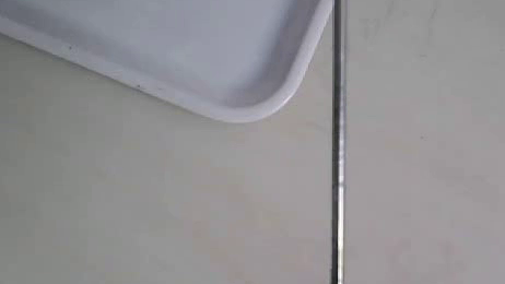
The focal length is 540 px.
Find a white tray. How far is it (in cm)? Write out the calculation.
Location: (214, 36)
Edge pixels: (19, 39), (317, 39)
Size in the image = 317 − 19 = 298 px
True size ≈ 12.7 cm
Depth = focal length × true size / size in the image = 540 × 12.7 / 298 = 23.0 cm
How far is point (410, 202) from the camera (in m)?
0.250
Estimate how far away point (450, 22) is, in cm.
25.9
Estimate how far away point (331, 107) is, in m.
0.250
